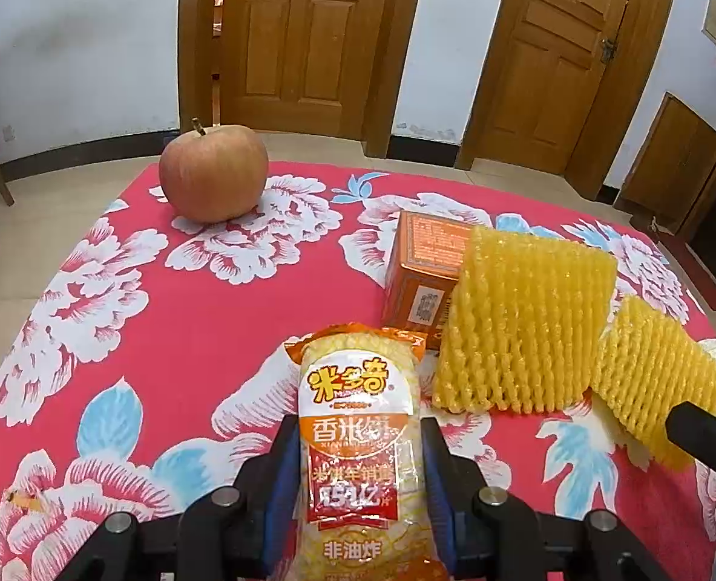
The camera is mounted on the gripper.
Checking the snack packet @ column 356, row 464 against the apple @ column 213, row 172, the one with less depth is the snack packet.
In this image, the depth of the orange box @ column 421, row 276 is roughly 150 millimeters.
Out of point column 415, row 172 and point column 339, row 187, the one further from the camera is point column 415, row 172.
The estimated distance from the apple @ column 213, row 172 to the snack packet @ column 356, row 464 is 175 millimeters.
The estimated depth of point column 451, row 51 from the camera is 1367 millimeters.
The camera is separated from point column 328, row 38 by 1499 millimeters.
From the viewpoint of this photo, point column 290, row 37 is 1505 millimeters away.
